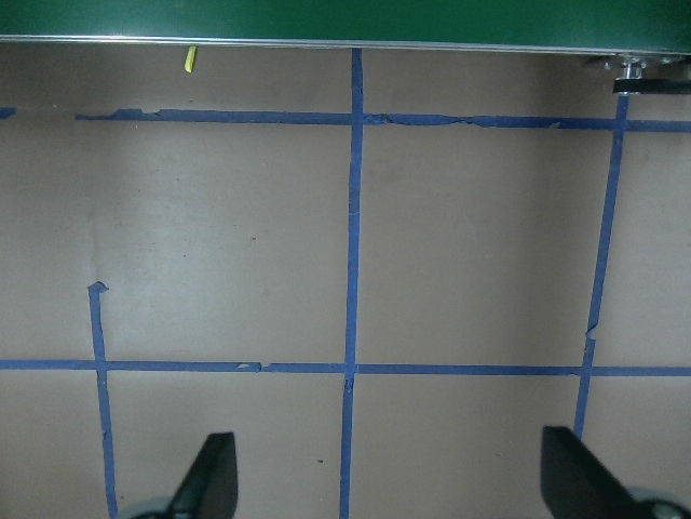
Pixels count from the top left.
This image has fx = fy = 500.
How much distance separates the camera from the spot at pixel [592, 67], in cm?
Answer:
44.1 cm
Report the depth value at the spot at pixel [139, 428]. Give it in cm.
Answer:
51.2 cm
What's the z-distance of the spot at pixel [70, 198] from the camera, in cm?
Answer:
46.0 cm
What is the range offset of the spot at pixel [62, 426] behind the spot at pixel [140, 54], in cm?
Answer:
7.7 cm
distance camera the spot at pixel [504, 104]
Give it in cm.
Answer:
44.8 cm
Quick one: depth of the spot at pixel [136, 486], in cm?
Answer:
52.7 cm
